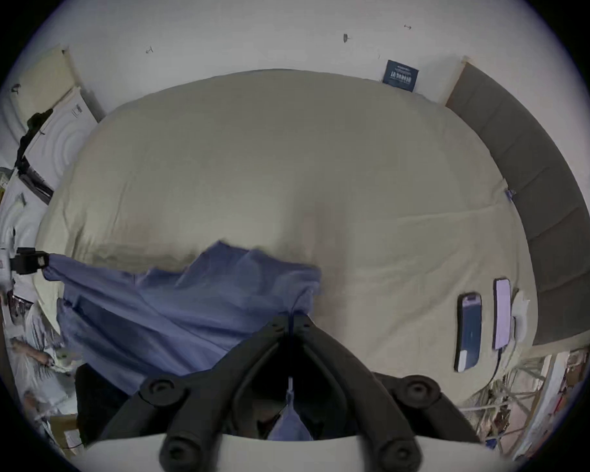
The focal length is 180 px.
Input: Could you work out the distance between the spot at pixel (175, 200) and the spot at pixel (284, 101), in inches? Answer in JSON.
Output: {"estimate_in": 16.5}
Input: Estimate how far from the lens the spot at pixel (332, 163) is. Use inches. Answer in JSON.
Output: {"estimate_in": 13.6}
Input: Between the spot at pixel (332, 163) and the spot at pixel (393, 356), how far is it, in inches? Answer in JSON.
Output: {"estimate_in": 14.3}
